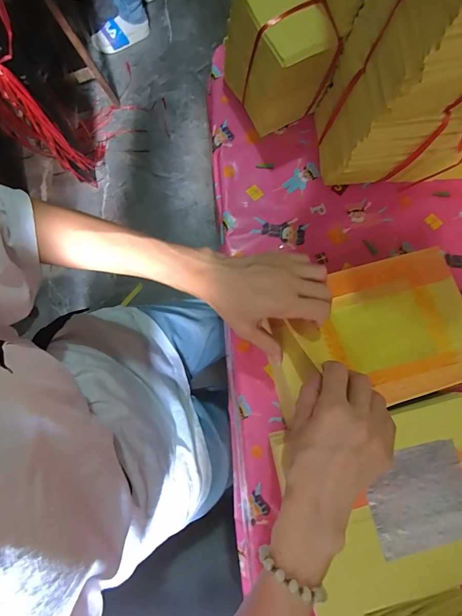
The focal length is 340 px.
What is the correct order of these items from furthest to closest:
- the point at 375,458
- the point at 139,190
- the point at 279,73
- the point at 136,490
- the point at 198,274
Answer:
the point at 139,190 → the point at 136,490 → the point at 279,73 → the point at 198,274 → the point at 375,458

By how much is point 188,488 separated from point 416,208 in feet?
1.77

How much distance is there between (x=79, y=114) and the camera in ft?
4.17

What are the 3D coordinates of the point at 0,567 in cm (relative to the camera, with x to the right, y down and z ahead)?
(-12.3, 13.7, 18.8)

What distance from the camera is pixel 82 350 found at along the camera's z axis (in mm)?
486

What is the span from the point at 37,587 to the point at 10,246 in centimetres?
26.5

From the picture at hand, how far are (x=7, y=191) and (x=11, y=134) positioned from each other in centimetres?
107.6

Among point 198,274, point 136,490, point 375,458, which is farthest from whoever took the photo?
point 136,490

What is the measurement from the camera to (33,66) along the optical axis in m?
1.20

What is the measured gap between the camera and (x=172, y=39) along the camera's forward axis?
50.43 inches

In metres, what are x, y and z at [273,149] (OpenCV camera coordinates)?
(0.061, -0.238, 0.493)

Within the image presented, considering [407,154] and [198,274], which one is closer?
[198,274]

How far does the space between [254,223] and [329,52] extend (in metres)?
0.21

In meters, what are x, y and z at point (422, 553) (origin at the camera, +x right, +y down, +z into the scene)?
(0.185, 0.237, 0.357)

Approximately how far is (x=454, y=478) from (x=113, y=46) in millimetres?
1665

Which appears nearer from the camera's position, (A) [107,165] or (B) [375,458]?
(B) [375,458]

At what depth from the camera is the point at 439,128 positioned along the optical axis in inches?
14.15

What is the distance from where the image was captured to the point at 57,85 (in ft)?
3.73

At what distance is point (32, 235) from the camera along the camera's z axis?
0.32 meters

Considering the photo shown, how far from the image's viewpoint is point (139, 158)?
127.9 cm

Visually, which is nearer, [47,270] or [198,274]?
[198,274]

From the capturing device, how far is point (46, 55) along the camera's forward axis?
1202 millimetres

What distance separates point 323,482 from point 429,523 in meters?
0.17
